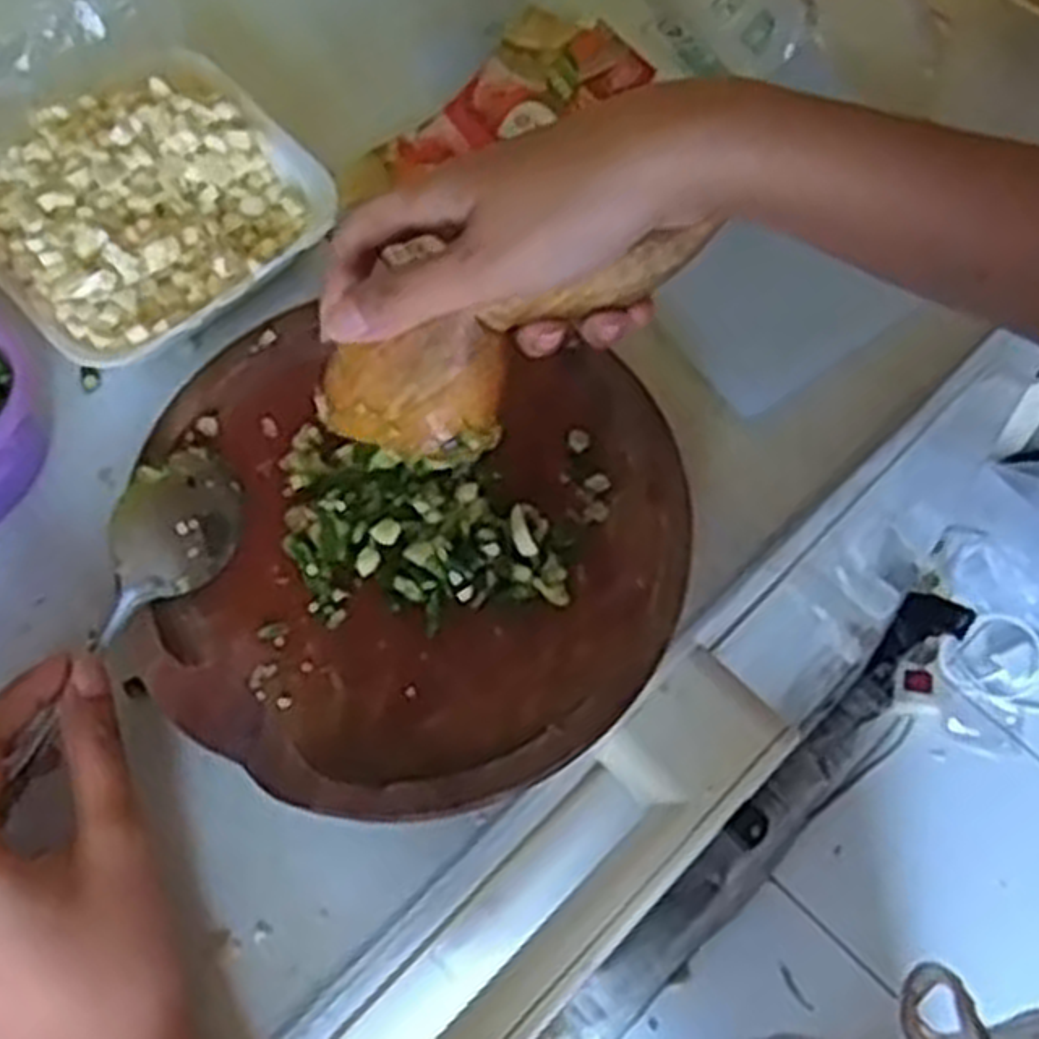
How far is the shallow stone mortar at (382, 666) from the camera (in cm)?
44.4
